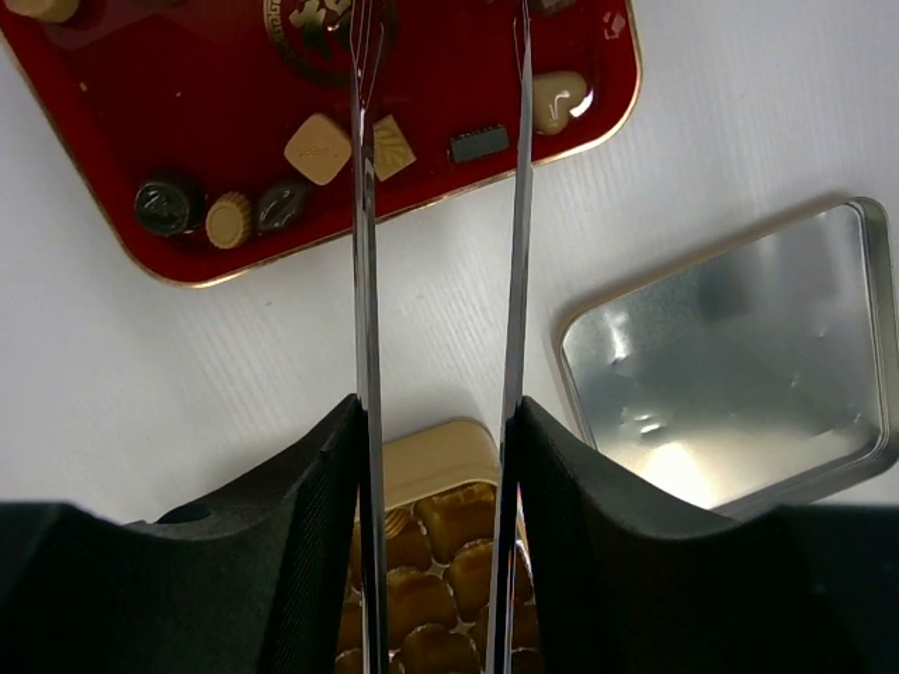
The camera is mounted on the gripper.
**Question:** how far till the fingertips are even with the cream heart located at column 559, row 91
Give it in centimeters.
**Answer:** 15.8

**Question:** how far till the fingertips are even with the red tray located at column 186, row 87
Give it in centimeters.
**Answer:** 15.4

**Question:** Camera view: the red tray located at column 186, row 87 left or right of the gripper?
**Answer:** left

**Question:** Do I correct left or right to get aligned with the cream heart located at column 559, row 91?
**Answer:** right

